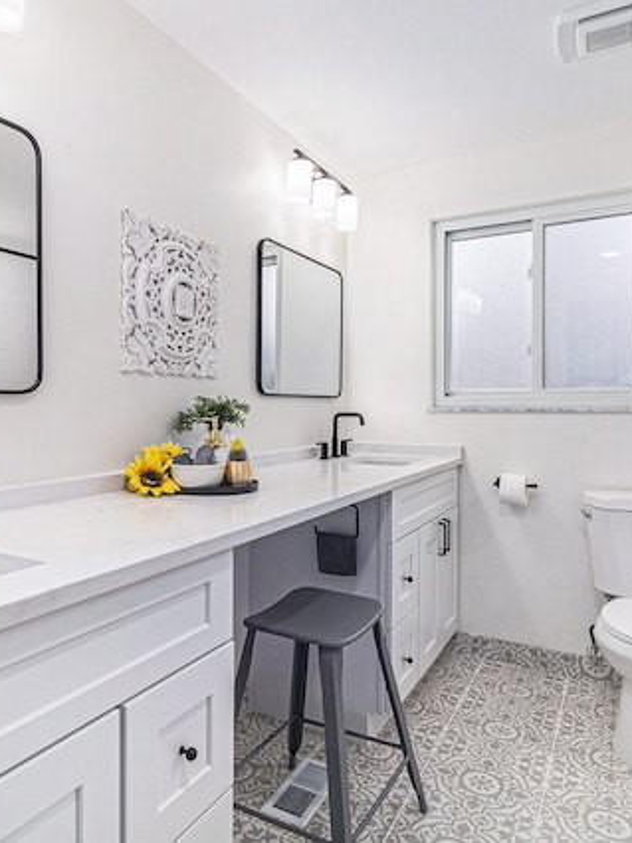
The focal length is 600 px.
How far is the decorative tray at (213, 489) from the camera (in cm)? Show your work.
Endpoints: (179, 493), (258, 485)
Real size: about 22.6 cm
Size in the image = sqrt((258 - 179)^2 + (493 - 485)^2) = 79 px
Depth = focal length * real size / size in the image = 600 * 22.6 / 79 = 171.6 cm
